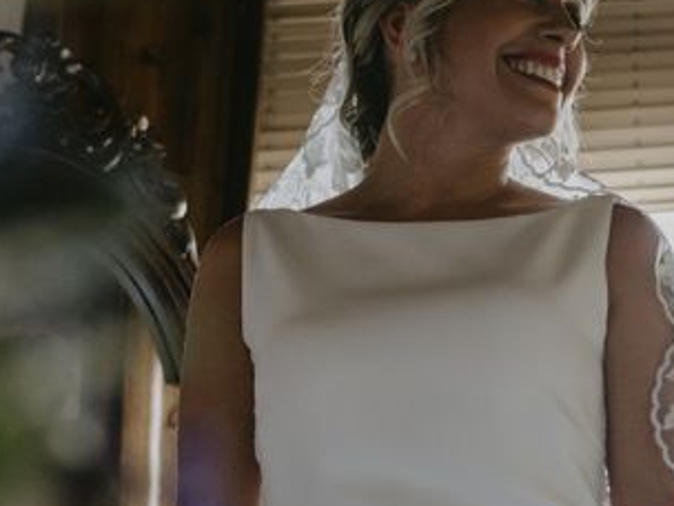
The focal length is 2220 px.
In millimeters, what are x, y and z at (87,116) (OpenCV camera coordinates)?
(-365, -199, 3248)

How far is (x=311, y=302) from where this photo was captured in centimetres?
205

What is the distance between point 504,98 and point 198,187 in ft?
5.65

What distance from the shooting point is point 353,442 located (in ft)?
6.30

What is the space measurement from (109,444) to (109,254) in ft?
0.87

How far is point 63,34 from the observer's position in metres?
3.91

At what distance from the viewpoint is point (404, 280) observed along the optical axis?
2.07m

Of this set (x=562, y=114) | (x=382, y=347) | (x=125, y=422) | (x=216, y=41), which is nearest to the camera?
(x=382, y=347)

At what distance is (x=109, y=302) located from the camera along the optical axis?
308cm

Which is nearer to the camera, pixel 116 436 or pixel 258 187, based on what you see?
pixel 116 436

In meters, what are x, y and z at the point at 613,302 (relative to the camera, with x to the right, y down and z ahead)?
(0.25, 0.05, 2.02)

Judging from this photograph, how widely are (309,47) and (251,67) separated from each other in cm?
12

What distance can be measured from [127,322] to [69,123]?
30 cm

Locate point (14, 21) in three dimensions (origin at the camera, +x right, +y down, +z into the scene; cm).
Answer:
(-57, -41, 394)

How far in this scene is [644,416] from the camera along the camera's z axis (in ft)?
6.30

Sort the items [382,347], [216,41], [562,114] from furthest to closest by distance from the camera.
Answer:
[216,41]
[562,114]
[382,347]

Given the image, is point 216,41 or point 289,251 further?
point 216,41

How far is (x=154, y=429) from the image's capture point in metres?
3.03

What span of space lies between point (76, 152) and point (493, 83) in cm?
112

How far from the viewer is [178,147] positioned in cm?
387

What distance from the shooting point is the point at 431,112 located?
223 centimetres

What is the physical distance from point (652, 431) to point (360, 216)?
445 mm
